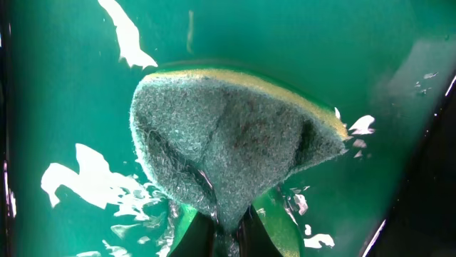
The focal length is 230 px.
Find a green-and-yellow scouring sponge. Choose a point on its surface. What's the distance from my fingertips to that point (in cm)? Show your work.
Where the fingertips would meet: pixel (226, 211), depth ≈ 9.5 cm
Green-and-yellow scouring sponge: pixel (228, 135), depth ≈ 7.6 cm
Ahead = object depth − fingertip depth = 7.6 − 9.5 = -1.9 cm
Right of the fingertips ≈ 0.1 cm
Down from the fingertips ≈ -3.2 cm
Total distance = √(ahead² + right² + down²) = √((-1.9)² + 0.1² + (-3.2)²) = 3.7 cm
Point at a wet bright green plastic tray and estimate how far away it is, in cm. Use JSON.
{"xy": [58, 86], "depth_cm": 8.4}
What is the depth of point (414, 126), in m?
0.099
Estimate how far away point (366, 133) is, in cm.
9.8
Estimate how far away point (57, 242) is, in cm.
10.5
